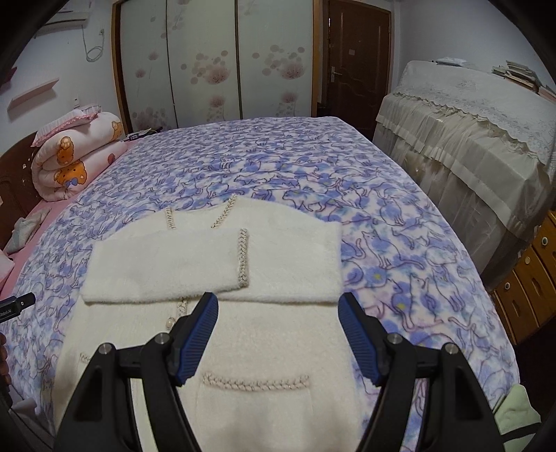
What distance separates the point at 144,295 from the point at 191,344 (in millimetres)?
334

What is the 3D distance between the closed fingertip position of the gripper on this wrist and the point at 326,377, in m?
0.20

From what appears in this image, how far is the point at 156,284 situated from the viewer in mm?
347

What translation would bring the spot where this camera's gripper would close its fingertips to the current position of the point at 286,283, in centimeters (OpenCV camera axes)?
(1.1, 3.7, 22.1)

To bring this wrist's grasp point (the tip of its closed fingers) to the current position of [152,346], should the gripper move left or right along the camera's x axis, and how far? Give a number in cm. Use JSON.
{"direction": "left", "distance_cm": 5.1}

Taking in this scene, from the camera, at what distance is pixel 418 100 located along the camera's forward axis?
1.01m

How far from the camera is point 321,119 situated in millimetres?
1259

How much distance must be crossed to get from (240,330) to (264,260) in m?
0.14

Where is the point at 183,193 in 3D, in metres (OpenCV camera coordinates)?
(-0.291, -0.141, 0.597)

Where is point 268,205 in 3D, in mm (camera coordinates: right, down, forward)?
(-23, -81, 499)

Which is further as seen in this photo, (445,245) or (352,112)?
(352,112)

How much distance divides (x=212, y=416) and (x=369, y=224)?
470 millimetres

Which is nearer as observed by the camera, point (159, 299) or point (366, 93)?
point (159, 299)

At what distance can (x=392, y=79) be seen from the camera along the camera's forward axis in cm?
188.6

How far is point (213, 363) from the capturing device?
0.827 feet

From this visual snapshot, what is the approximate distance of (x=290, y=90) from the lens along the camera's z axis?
169.0 cm

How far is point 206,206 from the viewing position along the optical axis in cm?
53.3

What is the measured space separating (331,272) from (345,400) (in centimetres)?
20.9

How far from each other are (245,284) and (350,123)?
110.68 inches

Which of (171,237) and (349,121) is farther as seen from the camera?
(349,121)

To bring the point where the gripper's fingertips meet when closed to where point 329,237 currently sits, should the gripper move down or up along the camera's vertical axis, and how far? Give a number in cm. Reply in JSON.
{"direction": "up", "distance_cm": 4.0}

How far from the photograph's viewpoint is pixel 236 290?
34.6 centimetres

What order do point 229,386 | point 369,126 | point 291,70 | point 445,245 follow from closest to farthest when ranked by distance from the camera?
1. point 229,386
2. point 445,245
3. point 291,70
4. point 369,126

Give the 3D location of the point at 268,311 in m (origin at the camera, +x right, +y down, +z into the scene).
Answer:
(-0.017, 0.112, 0.321)

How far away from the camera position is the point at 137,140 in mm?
1253

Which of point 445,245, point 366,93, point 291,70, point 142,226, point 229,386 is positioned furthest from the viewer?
point 366,93

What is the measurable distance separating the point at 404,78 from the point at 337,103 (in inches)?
45.50
